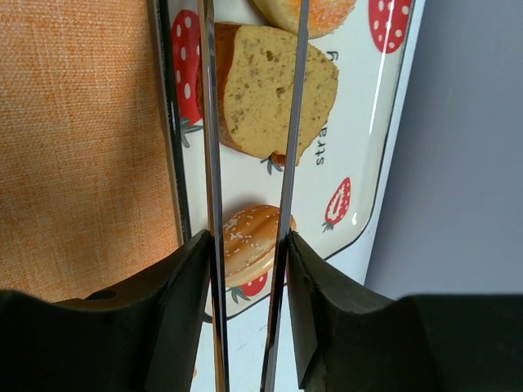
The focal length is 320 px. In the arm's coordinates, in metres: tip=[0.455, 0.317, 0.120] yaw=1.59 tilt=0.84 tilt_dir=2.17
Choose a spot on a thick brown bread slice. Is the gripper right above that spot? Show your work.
Thick brown bread slice: pixel (255, 55)
Going straight down, the gripper lands at: (162, 182)
Error right in the image ~ 0.064 m
Error up in the image ~ 0.074 m
Image right, in the arm's axes = (cos(yaw), sin(yaw)) = (cos(1.59), sin(1.59)) = (-0.019, 1.000)
Image up, in the arm's axes = (-sin(yaw), cos(yaw)) = (-1.000, -0.019)
Move = error right * image right + error up * image up = 0.064 * (-0.019, 1.000) + 0.074 * (-1.000, -0.019) = (-0.075, 0.063) m
New position = tip + move = (0.455, 0.317) + (-0.075, 0.063) = (0.380, 0.380) m
Length of the move = sqrt((-0.075)**2 + 0.063**2) = 0.098 m
Lined up (within 0.02 m)? 0.098 >= 0.02, so no
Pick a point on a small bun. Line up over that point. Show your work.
Small bun: pixel (251, 230)
Going straight down, the gripper lands at: (162, 182)
Error right in the image ~ 0.055 m
Error up in the image ~ -0.049 m
Image right, in the arm's axes = (cos(yaw), sin(yaw)) = (cos(1.59), sin(1.59)) = (-0.019, 1.000)
Image up, in the arm's axes = (-sin(yaw), cos(yaw)) = (-1.000, -0.019)
Move = error right * image right + error up * image up = 0.055 * (-0.019, 1.000) + (-0.049) * (-1.000, -0.019) = (0.048, 0.056) m
New position = tip + move = (0.455, 0.317) + (0.048, 0.056) = (0.503, 0.373) m
Length of the move = sqrt(0.048**2 + 0.056**2) = 0.074 m
Already lined up (within 0.02 m)? 0.074 >= 0.02, so no
